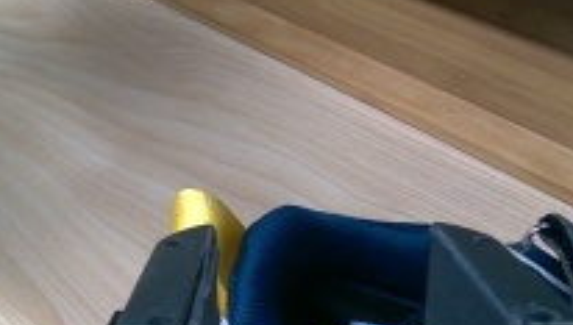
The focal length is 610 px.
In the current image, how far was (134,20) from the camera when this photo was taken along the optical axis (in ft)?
1.262

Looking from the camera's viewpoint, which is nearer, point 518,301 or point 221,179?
point 518,301

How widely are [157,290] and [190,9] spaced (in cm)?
31.3

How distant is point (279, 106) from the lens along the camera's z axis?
1.073 feet

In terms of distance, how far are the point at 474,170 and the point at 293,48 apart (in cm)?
11.9

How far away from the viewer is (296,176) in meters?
0.298

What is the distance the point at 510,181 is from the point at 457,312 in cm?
20.9

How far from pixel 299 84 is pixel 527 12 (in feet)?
0.425

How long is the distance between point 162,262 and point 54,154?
10.24 inches

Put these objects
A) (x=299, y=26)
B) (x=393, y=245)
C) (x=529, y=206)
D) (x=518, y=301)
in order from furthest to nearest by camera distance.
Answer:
(x=299, y=26)
(x=529, y=206)
(x=393, y=245)
(x=518, y=301)

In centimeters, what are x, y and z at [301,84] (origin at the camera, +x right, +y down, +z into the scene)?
(0.8, -4.1, 33.4)

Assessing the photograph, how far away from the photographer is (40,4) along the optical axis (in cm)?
40.7

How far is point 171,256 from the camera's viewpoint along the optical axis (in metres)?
0.092

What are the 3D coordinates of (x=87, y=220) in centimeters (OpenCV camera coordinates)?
(-9.9, 2.9, 29.7)

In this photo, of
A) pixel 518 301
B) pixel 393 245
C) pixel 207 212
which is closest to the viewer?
pixel 518 301

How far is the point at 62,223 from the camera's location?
0.298m

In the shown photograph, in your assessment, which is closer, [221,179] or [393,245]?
[393,245]

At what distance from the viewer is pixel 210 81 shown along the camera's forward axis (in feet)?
1.131

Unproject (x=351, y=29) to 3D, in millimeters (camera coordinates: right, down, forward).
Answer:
(36, -74, 349)

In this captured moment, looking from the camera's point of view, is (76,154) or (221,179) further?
(76,154)

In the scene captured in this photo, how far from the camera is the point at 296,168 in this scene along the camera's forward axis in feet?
0.989

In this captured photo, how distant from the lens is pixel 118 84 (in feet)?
1.155

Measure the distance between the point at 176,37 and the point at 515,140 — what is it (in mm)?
202
